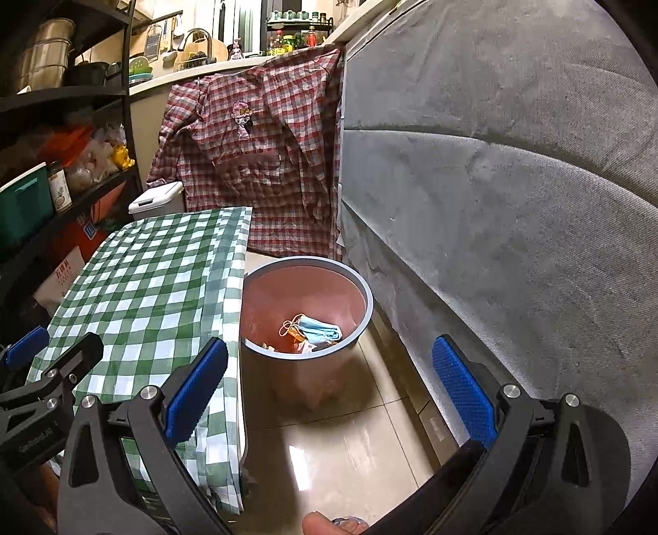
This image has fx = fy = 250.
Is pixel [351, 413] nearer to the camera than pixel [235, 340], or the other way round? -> pixel [235, 340]
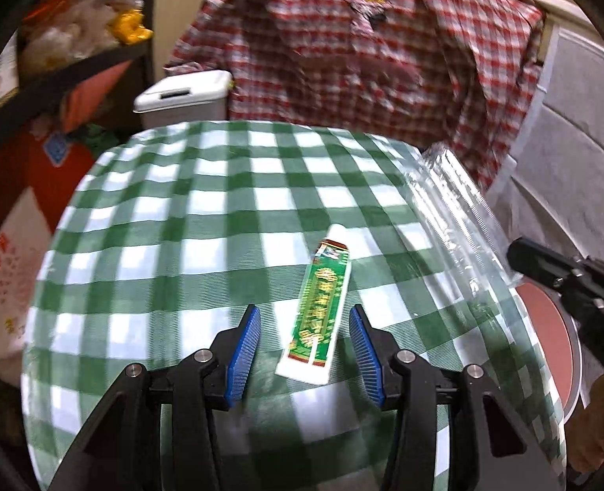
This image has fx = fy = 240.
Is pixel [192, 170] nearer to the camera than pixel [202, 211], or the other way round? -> pixel [202, 211]
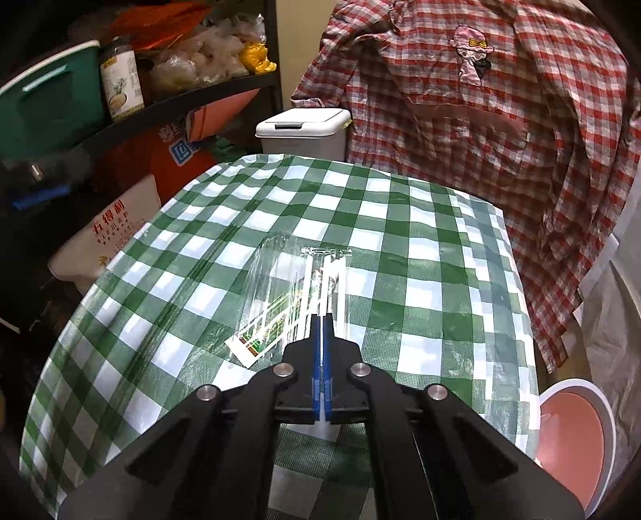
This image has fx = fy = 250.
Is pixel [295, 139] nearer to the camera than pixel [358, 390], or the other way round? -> pixel [358, 390]
